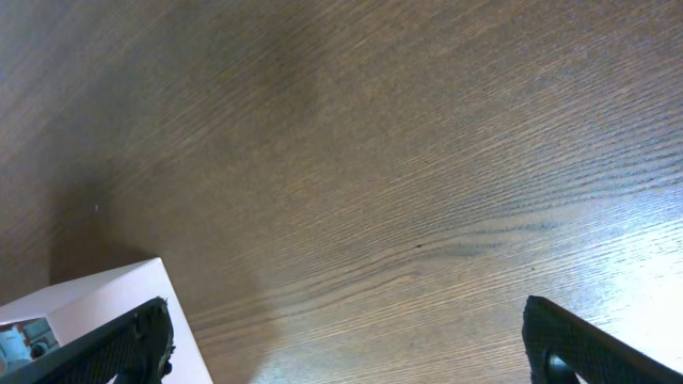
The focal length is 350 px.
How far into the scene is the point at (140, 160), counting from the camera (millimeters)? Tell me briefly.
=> Around 321 millimetres.
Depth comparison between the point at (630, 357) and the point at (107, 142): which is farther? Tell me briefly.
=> The farther one is the point at (107, 142).
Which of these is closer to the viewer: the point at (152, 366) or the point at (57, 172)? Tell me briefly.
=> The point at (152, 366), I think.
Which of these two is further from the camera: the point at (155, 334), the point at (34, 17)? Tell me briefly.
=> The point at (34, 17) sits farther back.
